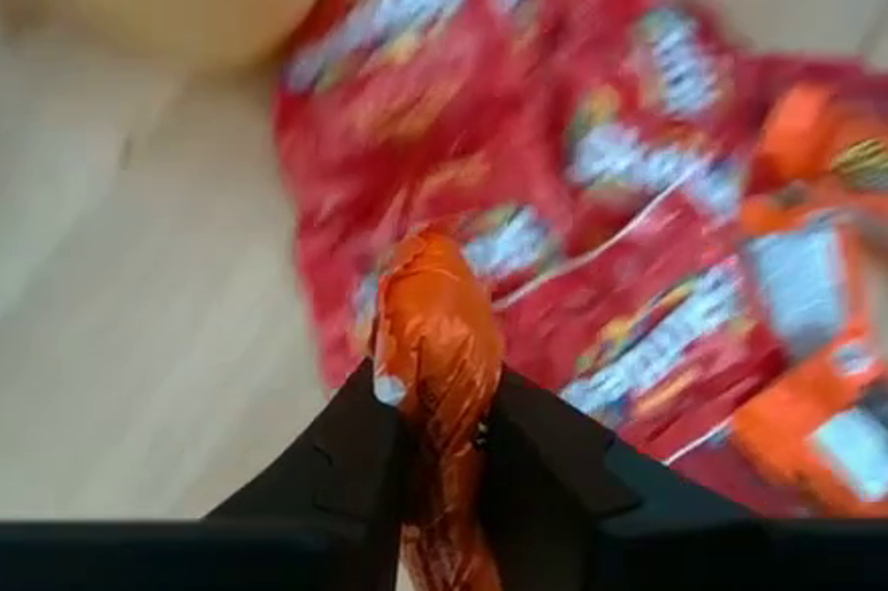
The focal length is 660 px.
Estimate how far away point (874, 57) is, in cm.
24.3
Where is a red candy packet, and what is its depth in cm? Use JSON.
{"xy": [636, 330], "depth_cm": 18.8}
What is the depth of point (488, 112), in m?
0.20
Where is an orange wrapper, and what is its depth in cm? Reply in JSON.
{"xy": [884, 173], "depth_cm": 20.9}
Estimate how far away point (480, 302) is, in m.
0.09
